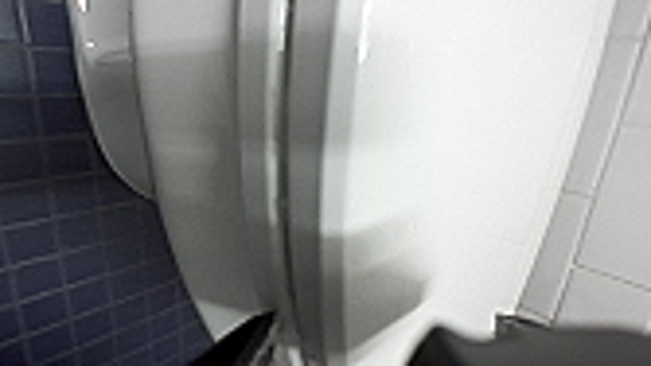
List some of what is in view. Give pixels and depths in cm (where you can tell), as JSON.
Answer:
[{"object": "lid", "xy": [465, 146]}, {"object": "dark blue tiled floor", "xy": [37, 243], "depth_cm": 42.9}, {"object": "toilet", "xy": [181, 146]}]

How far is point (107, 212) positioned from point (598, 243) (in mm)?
698

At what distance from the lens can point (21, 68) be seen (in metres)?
0.388

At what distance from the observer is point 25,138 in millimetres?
401

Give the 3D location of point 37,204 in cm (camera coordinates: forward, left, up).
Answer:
(42.1, 35.6, -2.6)

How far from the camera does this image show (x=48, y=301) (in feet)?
1.480

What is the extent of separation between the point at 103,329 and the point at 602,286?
28.96 inches

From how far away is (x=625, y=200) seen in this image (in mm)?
473

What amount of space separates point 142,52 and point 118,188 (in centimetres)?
42.7

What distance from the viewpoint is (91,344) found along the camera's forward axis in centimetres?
50.2

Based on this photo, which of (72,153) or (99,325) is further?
(99,325)

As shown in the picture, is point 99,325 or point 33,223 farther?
point 99,325

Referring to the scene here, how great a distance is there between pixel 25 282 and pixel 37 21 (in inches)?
12.43

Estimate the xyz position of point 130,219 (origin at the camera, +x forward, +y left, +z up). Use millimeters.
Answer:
(507, 288, -55)

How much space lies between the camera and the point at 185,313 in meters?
0.610

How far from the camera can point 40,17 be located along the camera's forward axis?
391 millimetres

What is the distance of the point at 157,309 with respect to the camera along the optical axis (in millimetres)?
569

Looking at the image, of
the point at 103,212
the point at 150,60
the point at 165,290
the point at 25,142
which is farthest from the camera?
the point at 165,290
